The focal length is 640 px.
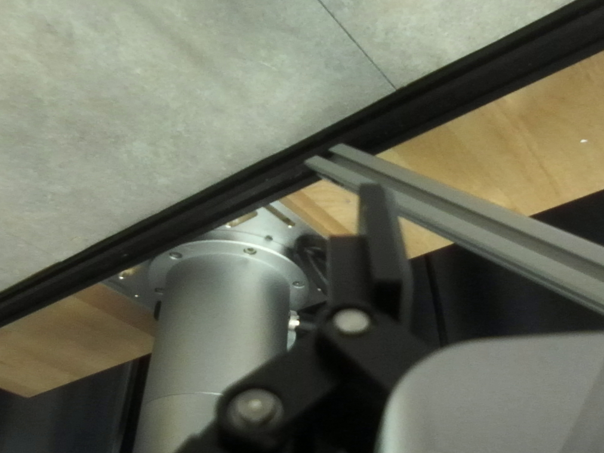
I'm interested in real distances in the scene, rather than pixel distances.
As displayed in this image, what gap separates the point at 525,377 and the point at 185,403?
1.156 feet

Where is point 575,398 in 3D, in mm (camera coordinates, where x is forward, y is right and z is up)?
(76, 32, -20)

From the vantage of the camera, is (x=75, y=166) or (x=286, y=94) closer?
(x=286, y=94)

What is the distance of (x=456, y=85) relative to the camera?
32.1 centimetres

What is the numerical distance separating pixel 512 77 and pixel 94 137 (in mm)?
236

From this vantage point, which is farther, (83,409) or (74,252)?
(83,409)

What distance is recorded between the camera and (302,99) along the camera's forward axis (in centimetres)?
34.6

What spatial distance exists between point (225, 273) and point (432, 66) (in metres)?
0.21

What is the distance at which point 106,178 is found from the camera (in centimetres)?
40.8

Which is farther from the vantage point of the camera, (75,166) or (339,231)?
(339,231)

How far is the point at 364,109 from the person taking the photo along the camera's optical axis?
1.145ft

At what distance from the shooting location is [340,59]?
1.063ft

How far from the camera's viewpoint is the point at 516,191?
407mm

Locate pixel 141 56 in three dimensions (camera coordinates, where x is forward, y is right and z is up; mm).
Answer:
(329, -83, 88)

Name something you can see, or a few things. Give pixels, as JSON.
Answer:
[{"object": "metal bar", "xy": [516, 237]}]

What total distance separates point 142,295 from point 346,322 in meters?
0.41

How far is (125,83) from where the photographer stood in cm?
34.3

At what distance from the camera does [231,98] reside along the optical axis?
349mm
